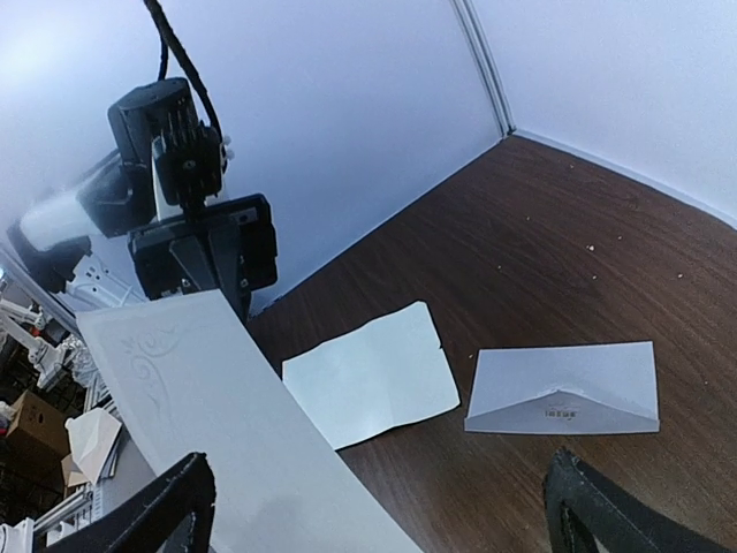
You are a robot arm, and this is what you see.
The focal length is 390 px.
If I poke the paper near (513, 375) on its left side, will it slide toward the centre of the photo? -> no
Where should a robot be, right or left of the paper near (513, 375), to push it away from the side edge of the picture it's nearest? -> right
